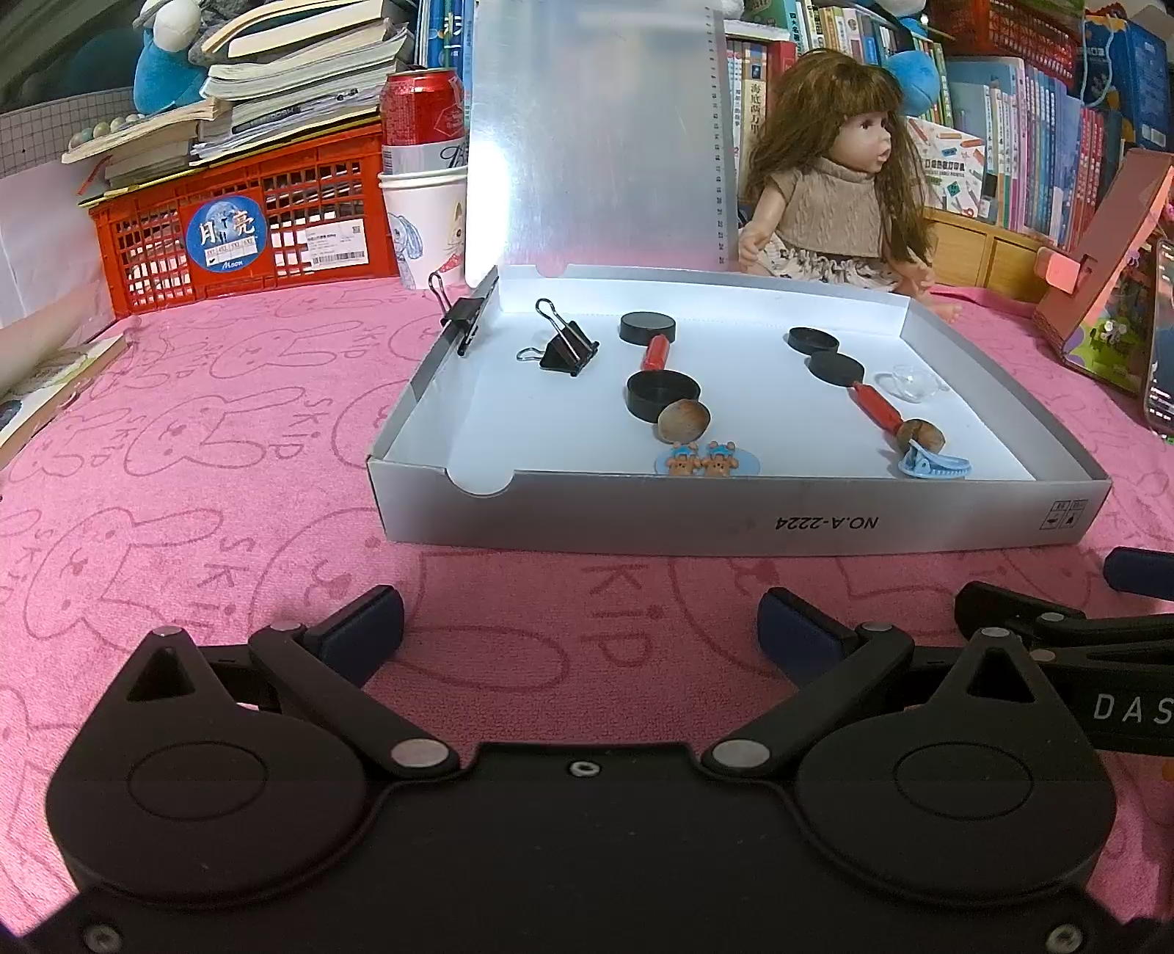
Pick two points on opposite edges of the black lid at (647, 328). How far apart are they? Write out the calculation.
True size ≈ 3.2 cm
Endpoints: (620, 328), (674, 328)
Apparent size = 674 - 620 = 54 px
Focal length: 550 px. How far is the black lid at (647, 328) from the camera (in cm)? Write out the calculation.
Distance = focal length × true size / apparent size = 550 × 3.2 / 54 = 32.6 cm
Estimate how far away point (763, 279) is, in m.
0.35
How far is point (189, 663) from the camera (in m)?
0.07
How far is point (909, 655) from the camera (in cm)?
8.1
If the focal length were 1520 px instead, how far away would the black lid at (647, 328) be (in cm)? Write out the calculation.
Distance = focal length × true size / apparent size = 1520 × 3.2 / 54 = 90.1 cm
